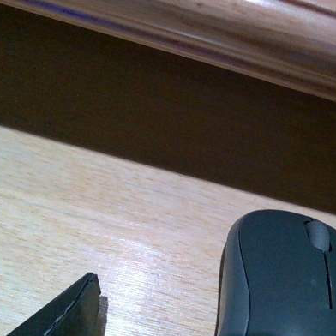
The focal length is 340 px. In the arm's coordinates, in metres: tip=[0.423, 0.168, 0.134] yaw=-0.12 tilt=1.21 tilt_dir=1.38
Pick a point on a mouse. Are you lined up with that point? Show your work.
Mouse: at (302, 318)
Going straight down, the gripper lands at: (232, 289)
Offset right in the picture ≈ 0.017 m
Offset up in the picture ≈ -0.010 m
Picture right, in the arm's axes = (cos(yaw), sin(yaw)) = (cos(-0.12), sin(-0.12)) = (0.993, -0.120)
Picture up, in the arm's axes = (-sin(yaw), cos(yaw)) = (0.120, 0.993)
Move = offset right × picture right + offset up × picture up = 0.017 × (0.993, -0.120) + (-0.010) × (0.120, 0.993) = (0.016, -0.012) m
New position = tip + move = (0.423, 0.168) + (0.016, -0.012) = (0.439, 0.156) m
Length of the move = √(0.016² + (-0.012)²) = 0.02000 m
Lined up (within 0.02 m)? 0.02000 ≥ 0.02, so no
